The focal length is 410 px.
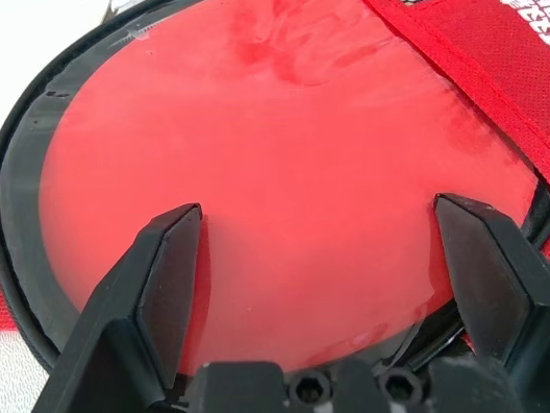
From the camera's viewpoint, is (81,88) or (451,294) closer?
(451,294)

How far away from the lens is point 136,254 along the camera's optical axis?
93 millimetres

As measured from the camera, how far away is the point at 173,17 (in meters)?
0.175

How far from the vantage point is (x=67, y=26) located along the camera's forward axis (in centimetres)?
19.6

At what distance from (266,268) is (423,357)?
0.160ft

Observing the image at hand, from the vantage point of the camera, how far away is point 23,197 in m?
0.140

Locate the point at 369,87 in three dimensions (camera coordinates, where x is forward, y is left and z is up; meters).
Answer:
(0.148, -0.035, 0.044)

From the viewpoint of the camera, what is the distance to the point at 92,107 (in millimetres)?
156

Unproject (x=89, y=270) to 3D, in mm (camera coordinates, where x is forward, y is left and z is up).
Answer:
(126, 56, -19)

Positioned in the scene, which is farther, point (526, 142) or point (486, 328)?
point (526, 142)

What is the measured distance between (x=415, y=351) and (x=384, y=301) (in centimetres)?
1.5

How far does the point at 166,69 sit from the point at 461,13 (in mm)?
119

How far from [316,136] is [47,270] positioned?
0.096 m

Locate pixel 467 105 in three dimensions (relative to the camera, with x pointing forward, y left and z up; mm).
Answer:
(140, -67, 35)

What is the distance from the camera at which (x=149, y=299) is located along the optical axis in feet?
0.275

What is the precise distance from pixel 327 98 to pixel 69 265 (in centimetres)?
10.2

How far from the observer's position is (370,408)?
0.188 ft

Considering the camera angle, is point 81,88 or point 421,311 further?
point 81,88

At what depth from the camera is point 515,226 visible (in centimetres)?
9.2

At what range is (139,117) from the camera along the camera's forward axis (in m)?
0.151

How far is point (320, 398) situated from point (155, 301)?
4.2cm
